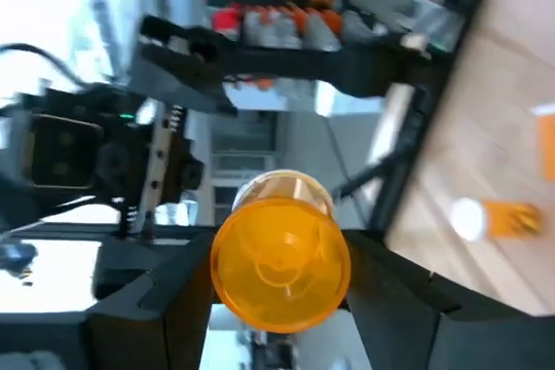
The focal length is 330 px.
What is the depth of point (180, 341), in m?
0.069
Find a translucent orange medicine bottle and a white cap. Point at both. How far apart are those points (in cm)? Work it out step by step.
Translucent orange medicine bottle: at (279, 258), depth ≈ 9.2 cm
White cap: at (469, 217), depth ≈ 35.6 cm
Gap across the image ≈ 23.6 cm
Depth gap = 35.6 − 9.2 = 26.4 cm
Distance = √(gap across the image² + depth gap²) = √(23.6² + 26.4²) = 35.4 cm
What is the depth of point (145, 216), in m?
0.231
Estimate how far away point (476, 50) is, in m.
0.443
